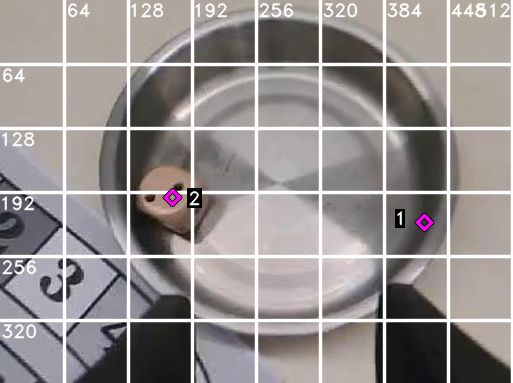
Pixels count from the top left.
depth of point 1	34.5 cm.
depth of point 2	35.3 cm.
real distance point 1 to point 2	13.0 cm.
